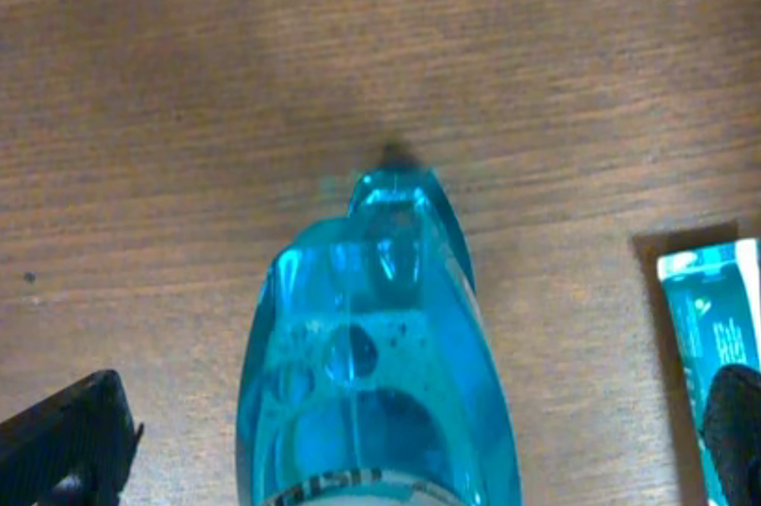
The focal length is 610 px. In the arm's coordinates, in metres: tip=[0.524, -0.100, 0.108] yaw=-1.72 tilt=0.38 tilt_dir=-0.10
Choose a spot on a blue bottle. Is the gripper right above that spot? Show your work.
Blue bottle: at (376, 439)
Going straight down, the gripper lands at: (420, 401)
Gap right in the image ≈ -0.004 m
Gap up in the image ≈ 0.007 m (measured in the arm's xy plane; from this camera angle, the point appears below the landing spot)
Image right, in the arm's axes = (cos(yaw), sin(yaw)) = (cos(-1.72), sin(-1.72)) = (-0.149, -0.989)
Image up, in the arm's axes = (-sin(yaw), cos(yaw)) = (0.989, -0.149)
Move = gap right × image right + gap up × image up = -0.004 × (-0.149, -0.989) + 0.007 × (0.989, -0.149) = (0.008, 0.003) m
New position = tip + move = (0.524, -0.100) + (0.008, 0.003) = (0.532, -0.097) m
Distance to move = √(0.008² + 0.003²) = 0.009 m
Lined up (within 0.02 m)? 0.009 < 0.02, so yes
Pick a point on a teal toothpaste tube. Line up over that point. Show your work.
Teal toothpaste tube: at (707, 276)
Going straight down, the gripper lands at: (420, 401)
Gap right in the image ≈ 0.093 m
Gap up in the image ≈ -0.003 m
Image right, in the arm's axes = (cos(yaw), sin(yaw)) = (cos(-1.72), sin(-1.72)) = (-0.149, -0.989)
Image up, in the arm's axes = (-sin(yaw), cos(yaw)) = (0.989, -0.149)
Move = gap right × image right + gap up × image up = 0.093 × (-0.149, -0.989) + (-0.003) × (0.989, -0.149) = (-0.017, -0.092) m
New position = tip + move = (0.524, -0.100) + (-0.017, -0.092) = (0.507, -0.192) m
Distance to move = √((-0.017)² + (-0.092)²) = 0.094 m
Already lined up (within 0.02 m)? 0.094 ≥ 0.02, so no
